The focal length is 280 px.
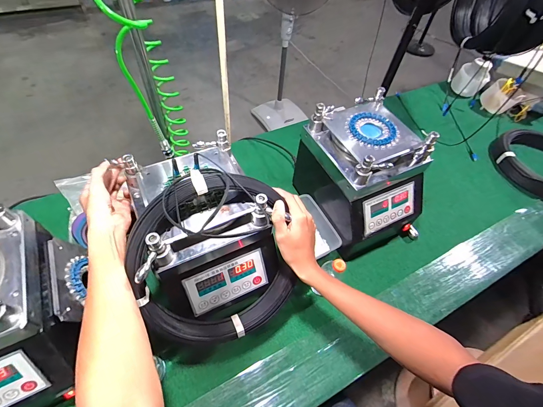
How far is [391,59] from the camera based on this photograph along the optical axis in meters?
1.080

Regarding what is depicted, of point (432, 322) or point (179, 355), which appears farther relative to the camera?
point (432, 322)

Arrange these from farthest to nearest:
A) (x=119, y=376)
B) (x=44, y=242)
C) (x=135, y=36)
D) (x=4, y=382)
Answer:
(x=135, y=36)
(x=44, y=242)
(x=4, y=382)
(x=119, y=376)

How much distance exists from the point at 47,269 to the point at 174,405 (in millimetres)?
345

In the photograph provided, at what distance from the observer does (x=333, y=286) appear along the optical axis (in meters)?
0.455

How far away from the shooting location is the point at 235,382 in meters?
0.556

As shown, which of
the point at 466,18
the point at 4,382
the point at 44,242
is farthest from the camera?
the point at 466,18

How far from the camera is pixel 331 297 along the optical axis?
453 mm

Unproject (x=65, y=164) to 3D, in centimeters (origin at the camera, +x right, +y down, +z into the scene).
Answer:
(-141.6, -27.1, 189.6)

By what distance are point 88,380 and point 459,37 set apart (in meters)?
1.322

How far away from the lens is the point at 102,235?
428 millimetres

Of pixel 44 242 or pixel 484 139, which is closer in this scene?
pixel 44 242

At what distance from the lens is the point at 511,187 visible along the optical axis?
94.0cm

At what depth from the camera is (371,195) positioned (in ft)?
2.016

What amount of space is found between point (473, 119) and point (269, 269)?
1.114m

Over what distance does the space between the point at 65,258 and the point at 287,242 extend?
1.443 feet

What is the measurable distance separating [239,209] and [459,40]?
1028 millimetres

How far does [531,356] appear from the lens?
789 mm

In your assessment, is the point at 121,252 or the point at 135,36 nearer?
the point at 121,252

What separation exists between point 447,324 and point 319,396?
117.7 centimetres

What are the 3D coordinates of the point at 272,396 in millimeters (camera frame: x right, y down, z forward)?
(2, 384, 549)

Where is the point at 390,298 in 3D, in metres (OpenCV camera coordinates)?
(0.292, 0.233, 0.680)

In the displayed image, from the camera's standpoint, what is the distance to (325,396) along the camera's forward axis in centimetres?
55.6
